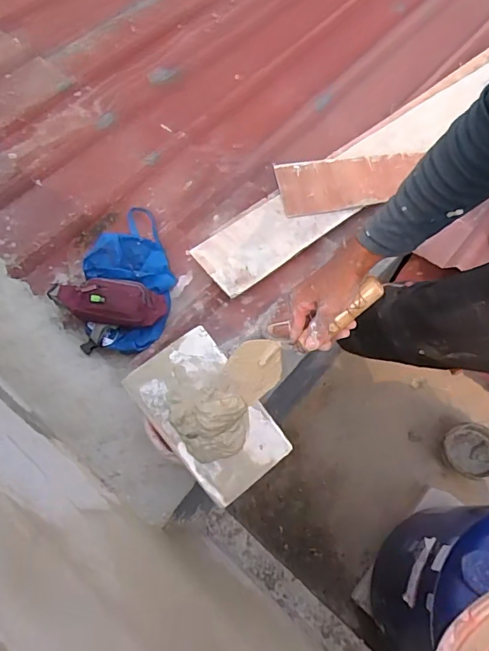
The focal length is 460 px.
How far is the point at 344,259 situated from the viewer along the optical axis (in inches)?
21.78

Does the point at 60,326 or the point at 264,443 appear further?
the point at 60,326

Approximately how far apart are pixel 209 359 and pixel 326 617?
122.1cm

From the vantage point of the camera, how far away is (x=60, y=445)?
40.12 inches

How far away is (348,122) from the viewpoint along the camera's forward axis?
5.468ft

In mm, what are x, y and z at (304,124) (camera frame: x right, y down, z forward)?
(215, -721, 1657)

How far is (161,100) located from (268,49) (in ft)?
1.582

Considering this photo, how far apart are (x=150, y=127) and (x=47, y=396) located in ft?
3.359

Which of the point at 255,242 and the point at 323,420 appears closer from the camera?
the point at 255,242

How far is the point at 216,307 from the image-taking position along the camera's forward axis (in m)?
1.328

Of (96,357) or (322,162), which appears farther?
(322,162)

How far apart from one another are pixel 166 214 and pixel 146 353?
486mm

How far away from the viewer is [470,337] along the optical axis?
683mm

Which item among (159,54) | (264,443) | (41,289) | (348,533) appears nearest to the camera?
(264,443)

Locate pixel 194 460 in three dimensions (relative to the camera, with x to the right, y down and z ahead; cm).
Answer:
(-9.8, 26.7, 91.1)

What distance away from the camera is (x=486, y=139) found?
45.0 cm

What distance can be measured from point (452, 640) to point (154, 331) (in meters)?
0.977

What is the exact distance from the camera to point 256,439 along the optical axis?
927mm

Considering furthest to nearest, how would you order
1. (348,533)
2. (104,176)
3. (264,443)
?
1. (348,533)
2. (104,176)
3. (264,443)

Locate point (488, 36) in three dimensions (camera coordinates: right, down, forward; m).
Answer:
(0.960, -1.137, 1.815)

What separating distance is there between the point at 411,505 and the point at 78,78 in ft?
7.127

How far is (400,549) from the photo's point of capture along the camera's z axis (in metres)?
1.534

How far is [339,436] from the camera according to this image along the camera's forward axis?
6.906 ft
